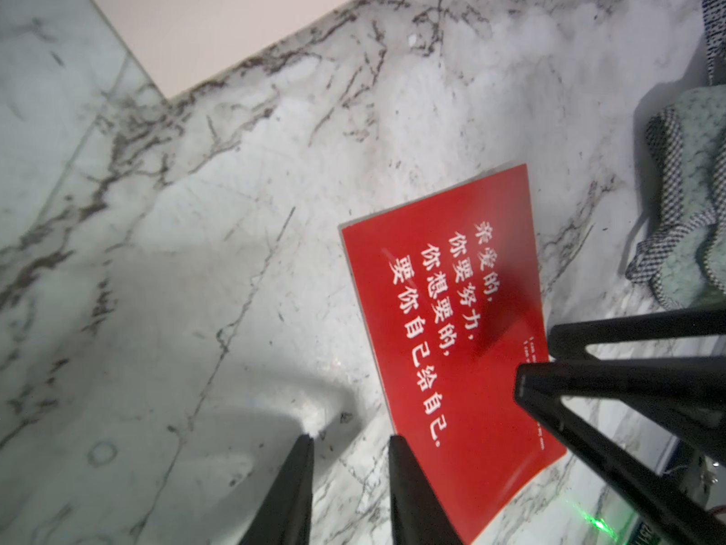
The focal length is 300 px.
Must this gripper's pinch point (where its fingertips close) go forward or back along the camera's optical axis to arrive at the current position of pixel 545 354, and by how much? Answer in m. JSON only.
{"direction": "forward", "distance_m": 0.055}

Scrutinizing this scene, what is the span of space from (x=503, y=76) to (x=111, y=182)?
0.132 m

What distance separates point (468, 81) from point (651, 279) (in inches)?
6.89

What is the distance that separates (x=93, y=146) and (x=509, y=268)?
13.7 cm

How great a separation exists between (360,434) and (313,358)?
0.031m

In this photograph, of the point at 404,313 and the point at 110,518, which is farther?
the point at 404,313

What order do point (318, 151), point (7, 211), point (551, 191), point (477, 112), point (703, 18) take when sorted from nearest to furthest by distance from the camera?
point (7, 211), point (318, 151), point (477, 112), point (551, 191), point (703, 18)

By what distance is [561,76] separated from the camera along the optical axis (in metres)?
0.138

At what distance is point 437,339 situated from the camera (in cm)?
11.3

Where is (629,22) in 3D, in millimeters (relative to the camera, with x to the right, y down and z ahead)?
(133, -117, 162)

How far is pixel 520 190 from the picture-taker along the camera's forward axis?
0.130 m

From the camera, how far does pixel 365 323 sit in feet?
0.318

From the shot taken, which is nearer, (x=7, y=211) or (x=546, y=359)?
(x=7, y=211)

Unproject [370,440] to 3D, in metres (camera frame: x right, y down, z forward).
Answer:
(0.002, 0.053, 0.101)

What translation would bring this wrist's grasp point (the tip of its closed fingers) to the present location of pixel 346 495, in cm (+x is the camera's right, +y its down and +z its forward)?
(0.0, 1.6, 0.4)

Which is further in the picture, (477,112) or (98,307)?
(477,112)

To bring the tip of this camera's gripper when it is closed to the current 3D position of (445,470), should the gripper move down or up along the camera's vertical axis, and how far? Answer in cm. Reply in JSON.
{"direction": "down", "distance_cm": 2.1}

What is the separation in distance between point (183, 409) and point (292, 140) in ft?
0.230

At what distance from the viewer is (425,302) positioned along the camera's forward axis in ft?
0.355

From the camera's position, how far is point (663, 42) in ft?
0.598

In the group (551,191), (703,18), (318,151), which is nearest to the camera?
(318,151)

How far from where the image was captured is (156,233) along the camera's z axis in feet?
0.220

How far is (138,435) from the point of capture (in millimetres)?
68

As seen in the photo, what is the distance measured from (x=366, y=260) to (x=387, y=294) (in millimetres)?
13

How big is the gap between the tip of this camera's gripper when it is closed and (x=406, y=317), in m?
0.044

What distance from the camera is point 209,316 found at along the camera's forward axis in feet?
0.243

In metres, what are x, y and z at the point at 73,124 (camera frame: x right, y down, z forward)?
(-0.058, -0.028, 0.058)
